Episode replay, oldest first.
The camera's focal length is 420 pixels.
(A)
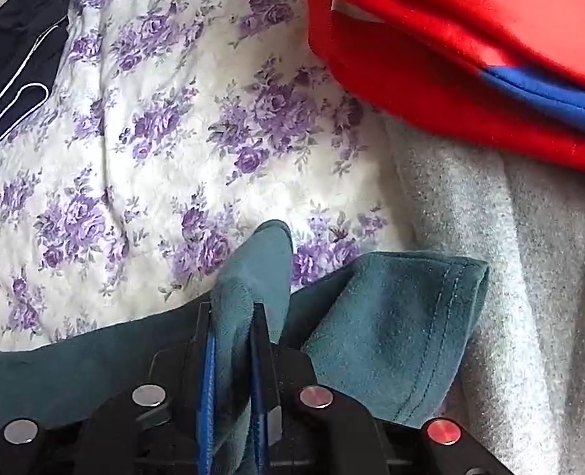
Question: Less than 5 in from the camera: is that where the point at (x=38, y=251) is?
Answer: No

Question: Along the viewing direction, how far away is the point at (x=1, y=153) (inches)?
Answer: 13.2 in

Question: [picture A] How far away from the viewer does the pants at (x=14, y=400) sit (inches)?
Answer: 8.8 in

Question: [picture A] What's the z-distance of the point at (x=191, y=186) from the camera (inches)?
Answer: 9.5 in

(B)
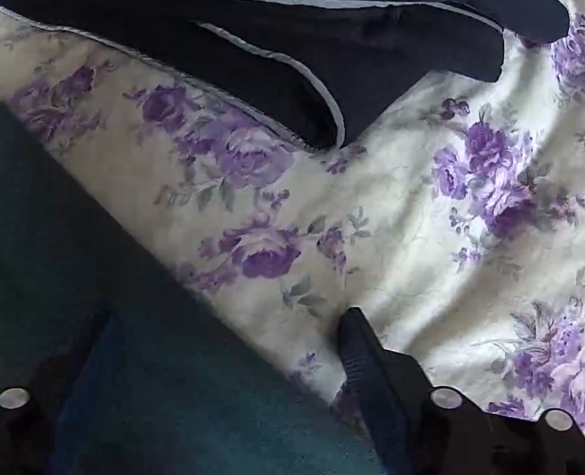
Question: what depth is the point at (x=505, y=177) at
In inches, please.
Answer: 5.0 in

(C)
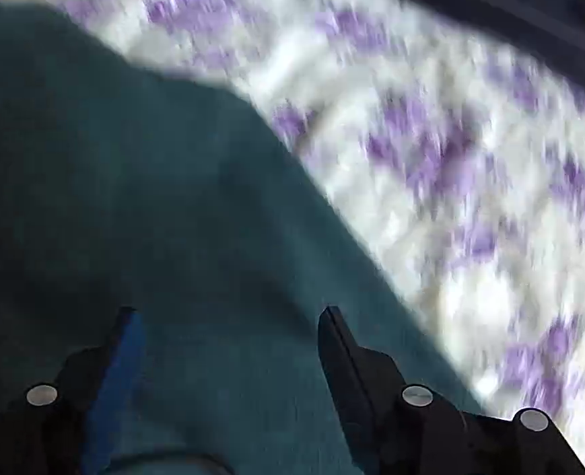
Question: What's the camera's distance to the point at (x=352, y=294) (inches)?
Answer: 6.2 in

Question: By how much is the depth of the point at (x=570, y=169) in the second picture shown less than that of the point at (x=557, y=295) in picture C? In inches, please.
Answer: 1.6 in

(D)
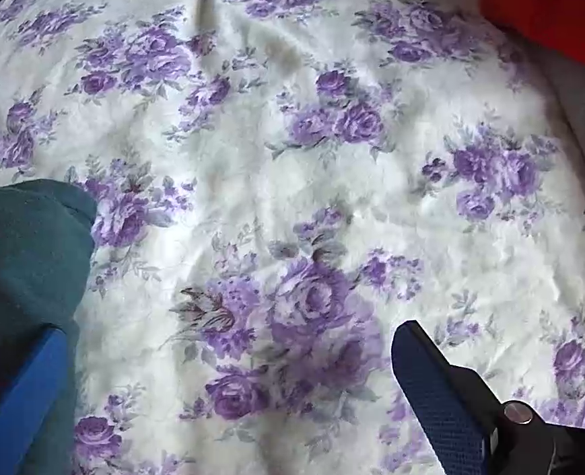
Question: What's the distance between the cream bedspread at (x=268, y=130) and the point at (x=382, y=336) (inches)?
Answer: 3.8 in

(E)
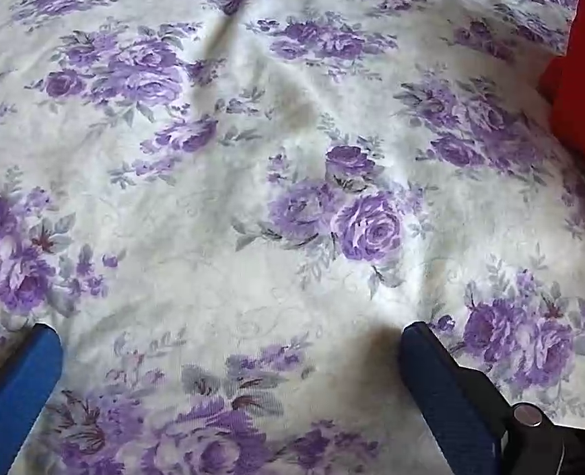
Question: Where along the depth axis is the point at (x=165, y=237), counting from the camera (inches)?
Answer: 4.5 in

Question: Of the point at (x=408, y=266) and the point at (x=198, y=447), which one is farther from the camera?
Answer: The point at (x=408, y=266)

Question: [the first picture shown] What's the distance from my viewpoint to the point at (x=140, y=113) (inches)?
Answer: 10.9 in

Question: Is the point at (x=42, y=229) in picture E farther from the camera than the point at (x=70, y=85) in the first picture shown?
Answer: No

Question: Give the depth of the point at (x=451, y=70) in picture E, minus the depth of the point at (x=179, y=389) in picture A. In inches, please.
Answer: 4.1 in

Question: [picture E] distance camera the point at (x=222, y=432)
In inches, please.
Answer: 3.5 in

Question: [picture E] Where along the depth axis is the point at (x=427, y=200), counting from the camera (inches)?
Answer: 5.3 in

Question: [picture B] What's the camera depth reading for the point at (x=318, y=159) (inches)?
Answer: 5.0 in

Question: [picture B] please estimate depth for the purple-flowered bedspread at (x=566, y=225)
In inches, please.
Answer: 4.8 in

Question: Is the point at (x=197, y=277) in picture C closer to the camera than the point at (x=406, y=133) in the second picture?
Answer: No

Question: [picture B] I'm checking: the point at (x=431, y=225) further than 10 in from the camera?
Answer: No

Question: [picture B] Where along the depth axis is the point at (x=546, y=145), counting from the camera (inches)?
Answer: 5.2 in

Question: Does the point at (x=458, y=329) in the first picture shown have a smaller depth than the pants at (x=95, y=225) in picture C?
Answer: Yes

